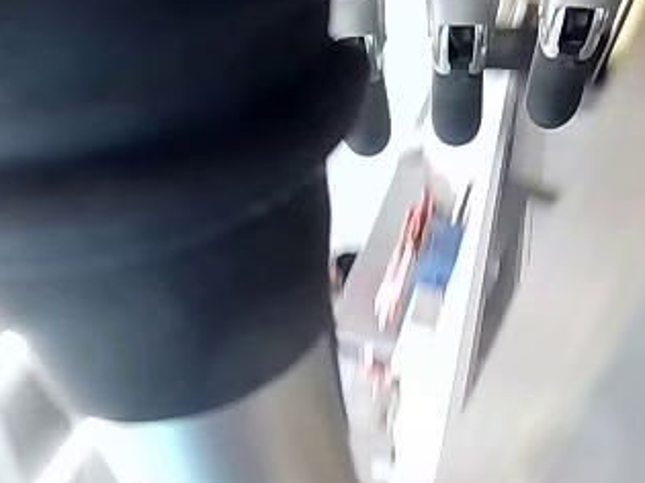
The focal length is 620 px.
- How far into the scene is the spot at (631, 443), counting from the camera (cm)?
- Somewhere near 6.8 cm.
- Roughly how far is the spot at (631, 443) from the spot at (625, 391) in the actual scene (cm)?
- I'd say 0.6 cm.
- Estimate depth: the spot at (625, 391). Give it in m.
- Depth: 0.068 m.
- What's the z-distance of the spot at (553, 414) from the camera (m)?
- Maybe 0.072 m.
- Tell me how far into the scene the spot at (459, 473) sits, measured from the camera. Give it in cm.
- Maybe 8.9 cm.
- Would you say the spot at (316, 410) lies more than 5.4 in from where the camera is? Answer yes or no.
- no
